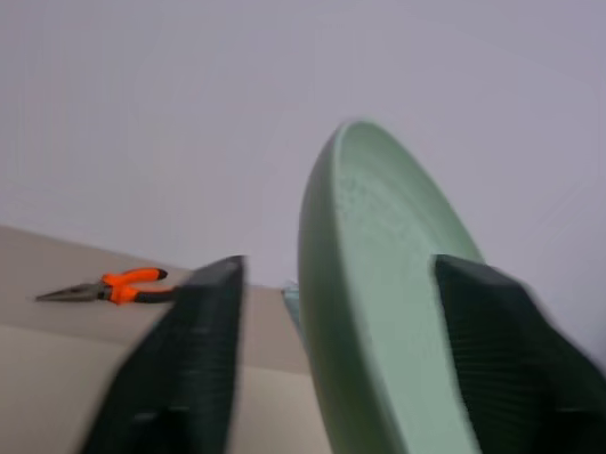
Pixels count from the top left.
[request] Estimate the distance that separates the point at <433, 196> and the orange plier at <106, 288>. Measure in centimetres. Answer in a sentence.
[reply] distance from the point at <433, 196> to the orange plier at <106, 288> is roughly 37.5 centimeters
[request] The point at <354, 126> nearer to the lens than the orange plier at <106, 288>?
[reply] yep
[request] Which is farther away in this picture, the point at <442, 211> or the point at <314, 338>? Answer in a sentence.
[reply] Between the point at <314, 338> and the point at <442, 211>, the one that lies farther from the camera is the point at <442, 211>.
[request] Say whether the point at <126, 274> is located less than 29 centimeters from the camera that shot this.
[reply] nope
[request] In this image, is the point at <474, 291> over 20 centimeters away from the camera?
[reply] nope
[request] Who's farther from the camera here, the point at <433, 196> or the point at <208, 294>? Answer in a sentence.
[reply] Checking the point at <433, 196> against the point at <208, 294>, the farther from the camera turns out to be the point at <433, 196>.
